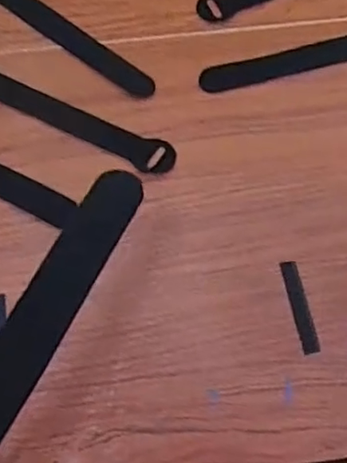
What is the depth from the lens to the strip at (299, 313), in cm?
33.2
